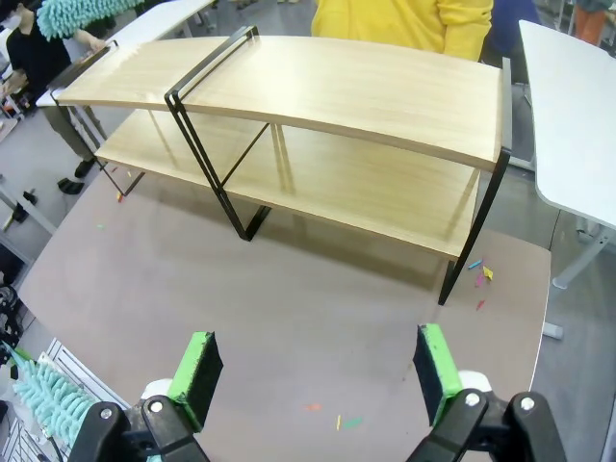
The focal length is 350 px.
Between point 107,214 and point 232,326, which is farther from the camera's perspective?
point 107,214

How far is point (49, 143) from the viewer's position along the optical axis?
238.4cm

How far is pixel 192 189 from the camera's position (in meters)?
0.800

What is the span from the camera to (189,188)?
31.67 inches

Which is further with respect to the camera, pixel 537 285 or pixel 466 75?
pixel 537 285

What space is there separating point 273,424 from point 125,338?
340mm

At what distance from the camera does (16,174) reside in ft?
7.354

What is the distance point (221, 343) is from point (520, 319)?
0.520 metres

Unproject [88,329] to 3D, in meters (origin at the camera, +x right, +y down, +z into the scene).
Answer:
(-0.478, 0.196, 0.621)

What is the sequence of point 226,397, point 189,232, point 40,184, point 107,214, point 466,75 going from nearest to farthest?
1. point 466,75
2. point 226,397
3. point 189,232
4. point 107,214
5. point 40,184

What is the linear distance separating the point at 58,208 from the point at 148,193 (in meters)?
1.624

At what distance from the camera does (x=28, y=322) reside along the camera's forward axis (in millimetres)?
1381

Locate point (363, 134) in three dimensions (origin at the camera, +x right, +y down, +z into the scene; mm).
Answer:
(51, -104, 339)

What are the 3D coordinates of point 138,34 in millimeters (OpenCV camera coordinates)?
(-863, -1008, 1375)

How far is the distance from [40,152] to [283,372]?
3095 millimetres

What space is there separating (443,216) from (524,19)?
1.348 m

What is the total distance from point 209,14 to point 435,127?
3.301 meters

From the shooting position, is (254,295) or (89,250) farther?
(89,250)

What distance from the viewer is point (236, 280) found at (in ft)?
2.111

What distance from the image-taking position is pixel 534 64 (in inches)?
34.41

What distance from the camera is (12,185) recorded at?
2166 millimetres

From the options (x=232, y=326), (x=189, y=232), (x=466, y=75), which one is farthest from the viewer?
(x=189, y=232)

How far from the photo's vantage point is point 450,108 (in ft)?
1.108
